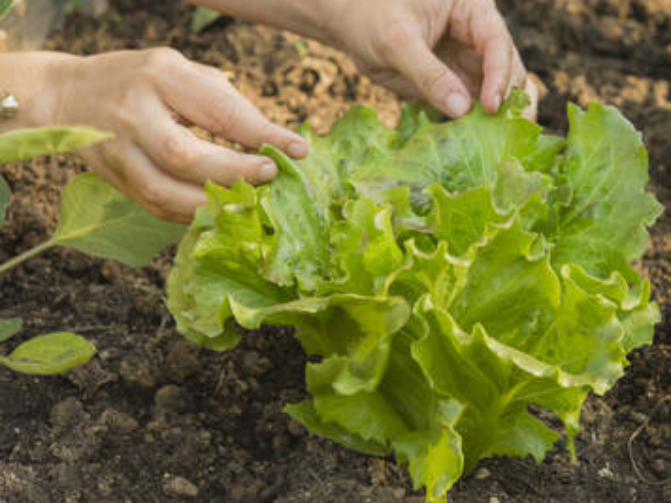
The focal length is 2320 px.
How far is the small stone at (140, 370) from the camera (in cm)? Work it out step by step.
Opposite edges: (119, 372), (156, 372)
Physical span ≈ 2.0 cm
Span in the image = 156 − 119 = 37 px
Distance from the camera = focal length × physical span ÷ span in the image = 2320 × 2.0 ÷ 37 = 125.4 cm
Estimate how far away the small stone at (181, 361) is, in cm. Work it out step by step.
Opposite edges: (182, 340), (182, 382)
Physical span ≈ 2.3 cm
Span in the image = 382 − 340 = 42 px
Distance from the camera = focal length × physical span ÷ span in the image = 2320 × 2.3 ÷ 42 = 127.0 cm
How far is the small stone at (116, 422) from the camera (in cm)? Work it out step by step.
Opposite edges: (101, 414), (136, 428)
Physical span ≈ 2.0 cm
Span in the image = √((136 − 101)² + (428 − 414)²) = 38 px
Distance from the camera = focal length × physical span ÷ span in the image = 2320 × 2.0 ÷ 38 = 122.1 cm
